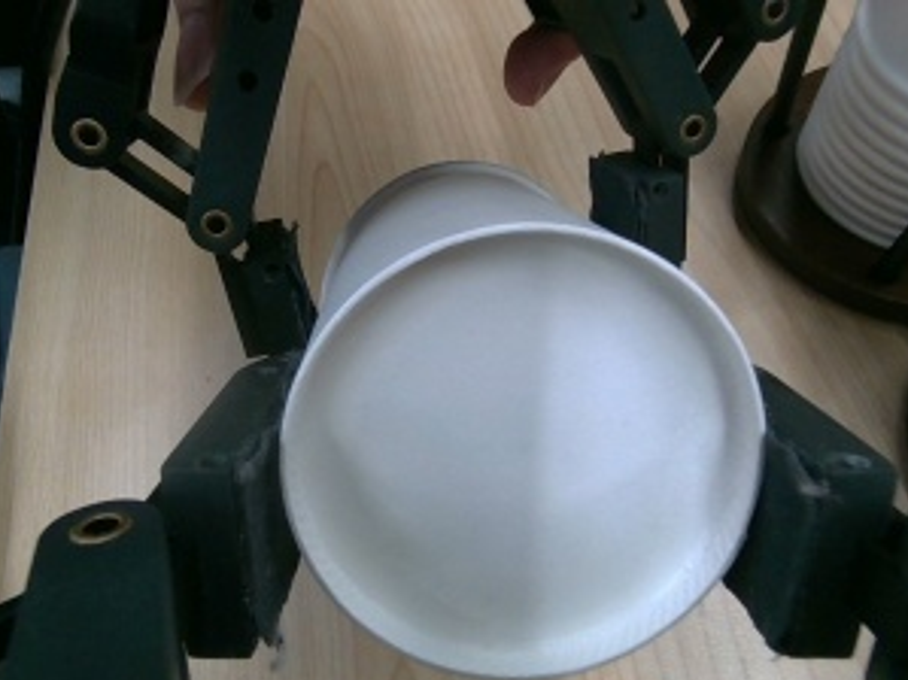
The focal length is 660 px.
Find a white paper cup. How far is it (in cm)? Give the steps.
Pixel: (526, 420)
Edges: (320, 330), (725, 569)
Span in pixels = sqrt((725 - 320)^2 + (569 - 330)^2) = 470 px
Real span ≈ 5.4 cm
Depth = focal length * real span / span in pixels = 660 * 5.4 / 470 = 7.6 cm
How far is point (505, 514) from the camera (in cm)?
7.8
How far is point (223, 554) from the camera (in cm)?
7.0
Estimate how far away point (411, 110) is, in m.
0.27
